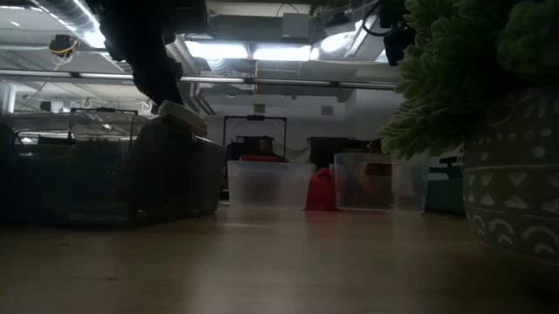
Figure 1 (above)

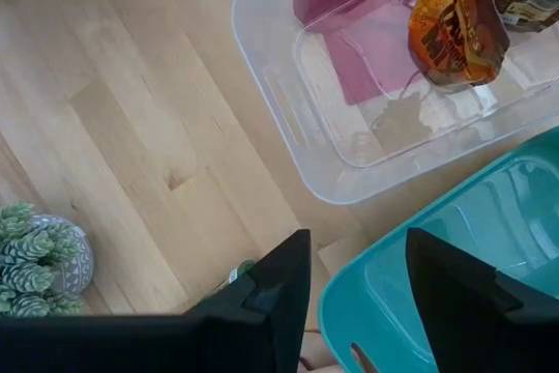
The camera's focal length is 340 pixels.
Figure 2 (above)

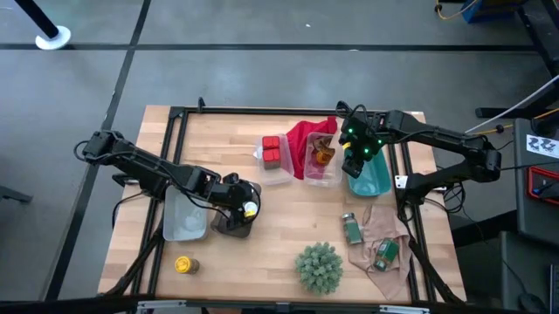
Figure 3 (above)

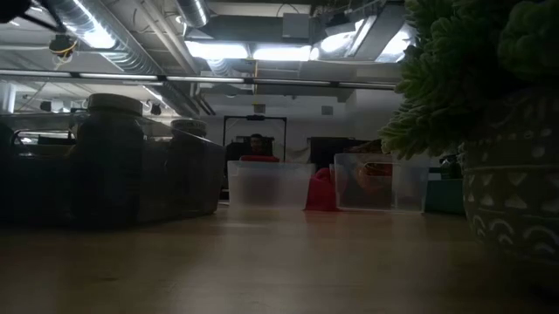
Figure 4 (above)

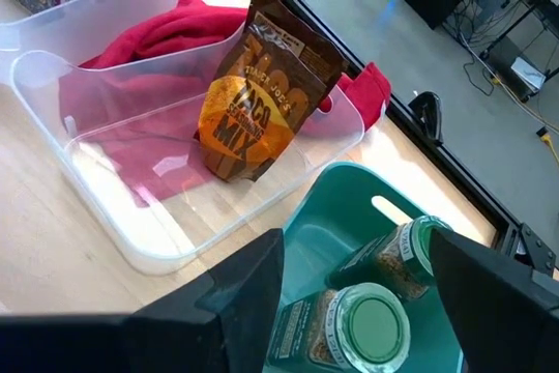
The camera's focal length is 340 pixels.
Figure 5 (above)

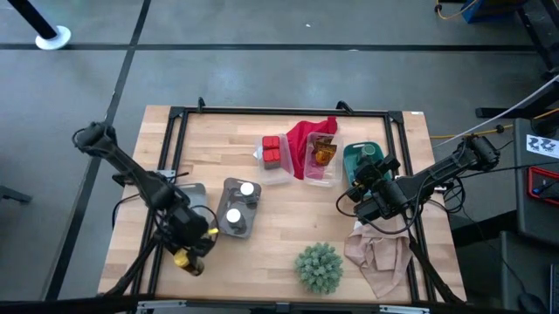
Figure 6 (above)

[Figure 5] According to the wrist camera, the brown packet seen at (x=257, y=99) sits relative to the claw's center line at 3.0 cm up.
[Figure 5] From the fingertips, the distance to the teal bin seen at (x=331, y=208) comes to 18.6 cm.
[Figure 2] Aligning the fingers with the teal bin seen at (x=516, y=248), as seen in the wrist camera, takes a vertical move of 7.7 cm down.
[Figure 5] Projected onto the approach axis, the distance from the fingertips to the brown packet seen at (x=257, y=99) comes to 14.4 cm.
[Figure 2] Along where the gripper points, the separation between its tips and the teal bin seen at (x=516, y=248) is 12.3 cm.
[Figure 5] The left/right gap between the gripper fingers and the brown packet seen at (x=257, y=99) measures 6.0 cm to the left.
